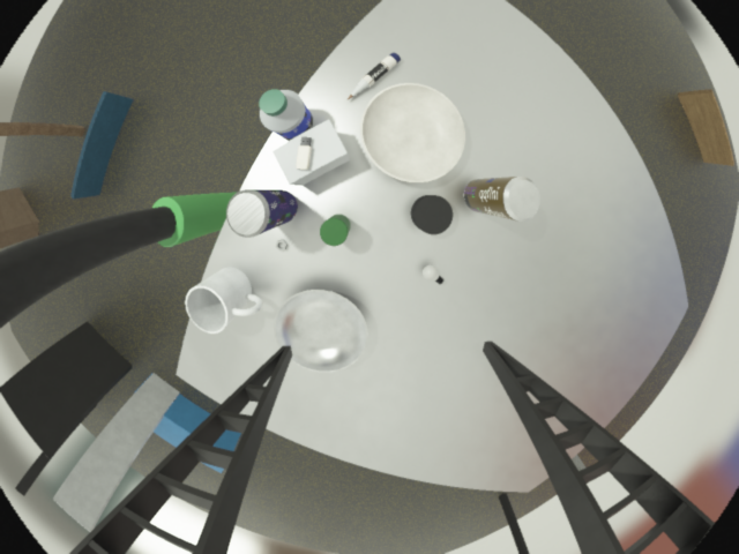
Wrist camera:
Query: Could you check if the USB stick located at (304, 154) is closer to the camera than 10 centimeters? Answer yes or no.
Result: no
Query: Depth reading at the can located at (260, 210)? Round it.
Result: roughly 25 centimeters
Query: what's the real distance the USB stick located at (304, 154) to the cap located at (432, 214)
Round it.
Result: roughly 19 centimeters
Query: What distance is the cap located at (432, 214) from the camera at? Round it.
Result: roughly 36 centimeters
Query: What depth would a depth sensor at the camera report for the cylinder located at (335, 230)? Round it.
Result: roughly 32 centimeters
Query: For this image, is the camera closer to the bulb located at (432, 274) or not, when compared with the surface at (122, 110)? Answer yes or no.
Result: yes
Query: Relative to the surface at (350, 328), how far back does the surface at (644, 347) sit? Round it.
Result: roughly 8 centimeters
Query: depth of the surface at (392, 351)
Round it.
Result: roughly 46 centimeters
